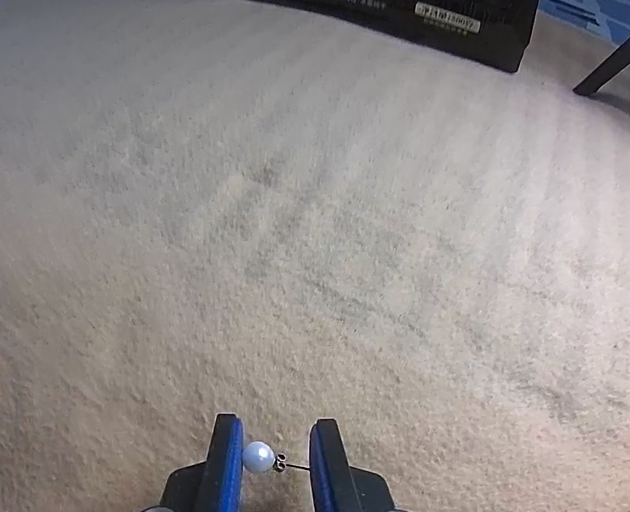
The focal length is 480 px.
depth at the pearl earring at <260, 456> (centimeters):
11.8
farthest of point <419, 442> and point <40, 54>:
point <40, 54>
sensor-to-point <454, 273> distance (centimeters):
18.6
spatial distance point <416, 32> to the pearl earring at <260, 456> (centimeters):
30.3
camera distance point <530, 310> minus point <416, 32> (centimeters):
-13.7
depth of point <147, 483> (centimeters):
12.8
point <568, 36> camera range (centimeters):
35.7
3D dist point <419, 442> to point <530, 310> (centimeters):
7.4
